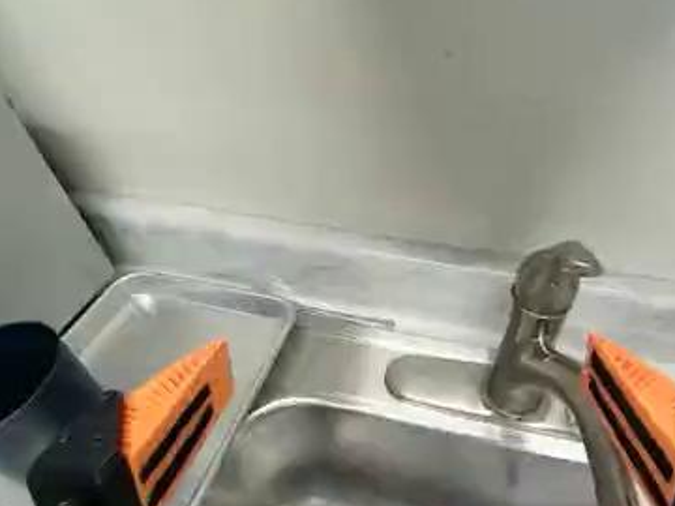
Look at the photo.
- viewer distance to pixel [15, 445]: 31.6 centimetres.
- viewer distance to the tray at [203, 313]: 56.9 centimetres.
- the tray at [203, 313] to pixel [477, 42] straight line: 42.8 centimetres.
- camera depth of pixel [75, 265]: 53.2 centimetres.
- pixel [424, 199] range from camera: 44.2 centimetres.
